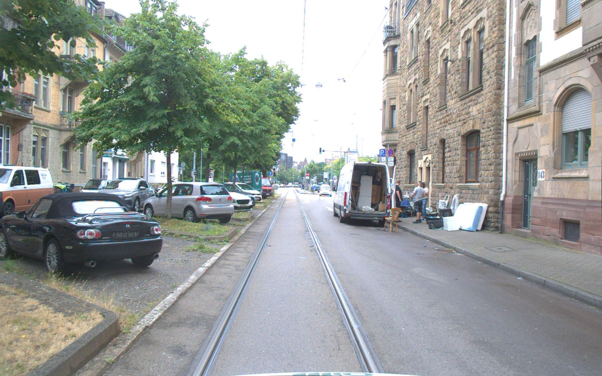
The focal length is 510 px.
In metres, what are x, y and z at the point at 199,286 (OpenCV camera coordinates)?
(-1.58, 1.44, 7.51)

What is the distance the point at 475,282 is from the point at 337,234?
7722 millimetres

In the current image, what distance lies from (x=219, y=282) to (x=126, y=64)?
898 centimetres

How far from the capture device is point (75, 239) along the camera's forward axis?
751 centimetres

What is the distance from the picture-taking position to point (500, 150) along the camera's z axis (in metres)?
17.2

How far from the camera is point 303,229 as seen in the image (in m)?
18.0

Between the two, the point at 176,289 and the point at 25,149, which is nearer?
the point at 176,289

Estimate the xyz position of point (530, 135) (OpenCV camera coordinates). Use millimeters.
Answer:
(6770, -1418, 15280)

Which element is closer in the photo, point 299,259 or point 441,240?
point 299,259

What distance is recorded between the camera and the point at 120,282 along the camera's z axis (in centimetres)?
737

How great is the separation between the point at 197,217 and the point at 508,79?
453 inches

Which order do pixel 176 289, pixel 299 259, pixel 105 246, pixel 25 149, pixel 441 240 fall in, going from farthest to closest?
pixel 25 149, pixel 441 240, pixel 299 259, pixel 105 246, pixel 176 289

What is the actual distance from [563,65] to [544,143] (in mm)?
2126

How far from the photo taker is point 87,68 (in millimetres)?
5974

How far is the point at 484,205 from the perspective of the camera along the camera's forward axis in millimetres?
17684

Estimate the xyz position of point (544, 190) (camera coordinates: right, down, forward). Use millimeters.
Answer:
(6734, 134, 14282)

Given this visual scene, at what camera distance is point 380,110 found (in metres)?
38.0

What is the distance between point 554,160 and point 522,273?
5094 mm

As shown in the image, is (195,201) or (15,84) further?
(195,201)

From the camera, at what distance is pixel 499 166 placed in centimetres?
1724

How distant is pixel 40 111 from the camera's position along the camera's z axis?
29.8m

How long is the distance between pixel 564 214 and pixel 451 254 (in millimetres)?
3123

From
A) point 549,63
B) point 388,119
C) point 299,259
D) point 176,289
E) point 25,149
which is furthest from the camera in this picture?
point 388,119
